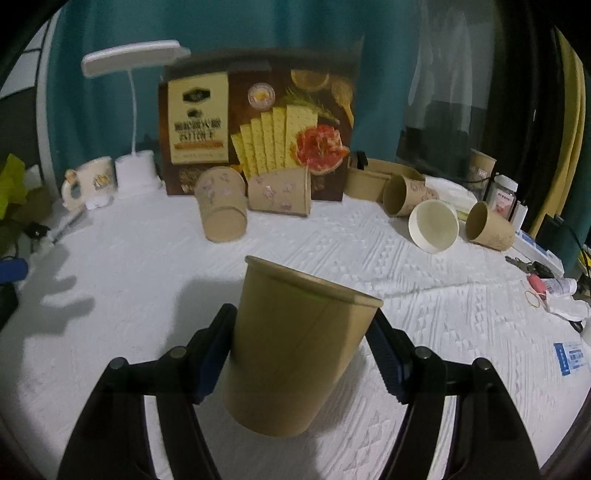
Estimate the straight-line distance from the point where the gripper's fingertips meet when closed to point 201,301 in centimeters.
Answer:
11.2

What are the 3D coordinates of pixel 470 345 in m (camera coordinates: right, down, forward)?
(0.168, 0.097, 0.159)

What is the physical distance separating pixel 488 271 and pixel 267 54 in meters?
0.466

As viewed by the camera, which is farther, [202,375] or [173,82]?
[173,82]

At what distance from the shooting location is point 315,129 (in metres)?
0.322

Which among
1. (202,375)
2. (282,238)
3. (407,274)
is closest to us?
(202,375)

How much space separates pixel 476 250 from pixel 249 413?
15.47 inches

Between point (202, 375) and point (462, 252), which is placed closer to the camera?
point (202, 375)

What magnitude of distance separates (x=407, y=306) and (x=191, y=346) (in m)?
0.200

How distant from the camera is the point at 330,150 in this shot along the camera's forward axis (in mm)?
342

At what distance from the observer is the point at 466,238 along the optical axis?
328mm

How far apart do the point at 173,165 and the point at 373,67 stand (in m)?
0.423

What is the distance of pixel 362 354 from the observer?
16.2cm

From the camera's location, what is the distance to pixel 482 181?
0.401 meters

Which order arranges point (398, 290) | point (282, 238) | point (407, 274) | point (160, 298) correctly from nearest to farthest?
point (160, 298)
point (398, 290)
point (407, 274)
point (282, 238)

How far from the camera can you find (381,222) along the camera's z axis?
34.5cm

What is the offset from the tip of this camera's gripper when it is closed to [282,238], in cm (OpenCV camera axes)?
(-2.1, -4.7, 15.8)

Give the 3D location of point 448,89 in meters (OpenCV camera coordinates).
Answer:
(0.751, -0.788, 0.735)

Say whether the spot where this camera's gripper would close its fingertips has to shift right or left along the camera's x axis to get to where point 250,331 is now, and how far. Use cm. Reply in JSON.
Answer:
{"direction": "left", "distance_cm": 2.0}

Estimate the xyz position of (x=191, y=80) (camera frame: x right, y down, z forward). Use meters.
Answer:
(-0.171, -0.266, 0.259)

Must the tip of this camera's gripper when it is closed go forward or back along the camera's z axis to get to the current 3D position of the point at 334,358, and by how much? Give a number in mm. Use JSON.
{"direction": "back", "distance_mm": 46}

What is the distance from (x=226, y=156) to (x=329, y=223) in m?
0.200

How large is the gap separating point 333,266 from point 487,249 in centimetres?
30.7

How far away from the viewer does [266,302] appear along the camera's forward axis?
79 mm

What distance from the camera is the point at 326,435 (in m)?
0.108

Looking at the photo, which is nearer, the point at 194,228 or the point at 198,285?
the point at 198,285

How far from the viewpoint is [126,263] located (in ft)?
0.717
